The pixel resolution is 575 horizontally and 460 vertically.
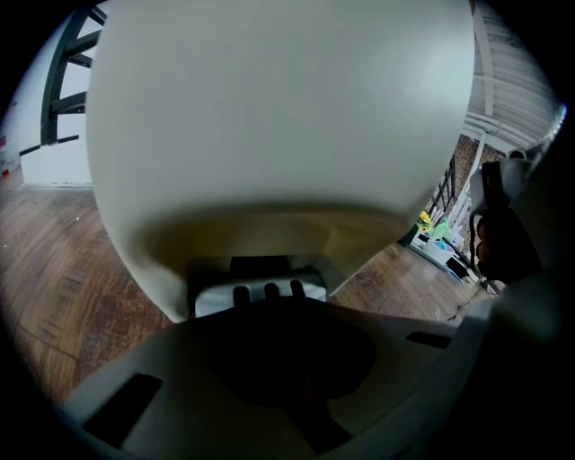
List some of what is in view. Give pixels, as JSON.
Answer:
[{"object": "grey pedal", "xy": [261, 292]}]

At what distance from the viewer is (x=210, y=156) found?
0.090m

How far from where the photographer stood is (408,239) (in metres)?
0.436

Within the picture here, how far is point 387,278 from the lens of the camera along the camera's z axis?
0.223m

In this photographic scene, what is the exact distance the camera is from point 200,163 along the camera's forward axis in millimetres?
91

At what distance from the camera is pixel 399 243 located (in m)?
0.448
